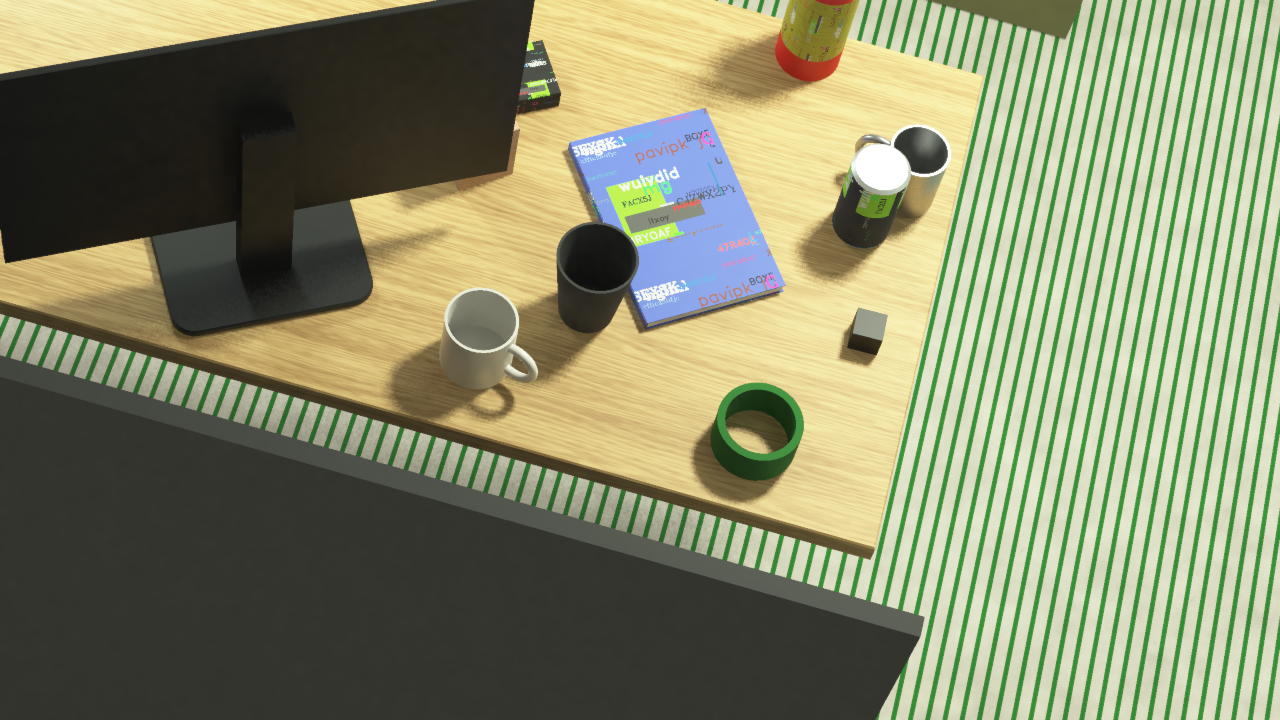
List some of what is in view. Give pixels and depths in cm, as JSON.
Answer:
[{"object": "monitor", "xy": [258, 149], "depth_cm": 284.6}, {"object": "can", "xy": [871, 195], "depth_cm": 309.2}]

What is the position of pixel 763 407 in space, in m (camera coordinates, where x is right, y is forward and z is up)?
(0.133, 3.067, -0.051)

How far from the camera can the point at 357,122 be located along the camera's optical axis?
2906 millimetres

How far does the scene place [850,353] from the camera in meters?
3.12

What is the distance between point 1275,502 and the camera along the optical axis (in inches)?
163.64

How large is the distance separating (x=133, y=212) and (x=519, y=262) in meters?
0.44

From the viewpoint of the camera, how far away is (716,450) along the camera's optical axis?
119.40 inches

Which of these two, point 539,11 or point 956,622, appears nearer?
point 539,11

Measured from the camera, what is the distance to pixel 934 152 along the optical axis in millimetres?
3197

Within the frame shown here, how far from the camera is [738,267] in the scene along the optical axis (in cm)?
314.3

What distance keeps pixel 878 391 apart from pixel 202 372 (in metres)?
1.28

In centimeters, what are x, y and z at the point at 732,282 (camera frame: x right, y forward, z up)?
(10.1, 313.3, 8.5)

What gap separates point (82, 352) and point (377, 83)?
1310 mm

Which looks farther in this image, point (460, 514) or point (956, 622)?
point (956, 622)

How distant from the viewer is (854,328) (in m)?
3.10

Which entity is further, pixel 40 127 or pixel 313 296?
pixel 313 296

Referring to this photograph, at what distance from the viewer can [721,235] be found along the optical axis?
3.16 meters

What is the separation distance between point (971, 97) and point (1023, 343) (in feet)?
3.21
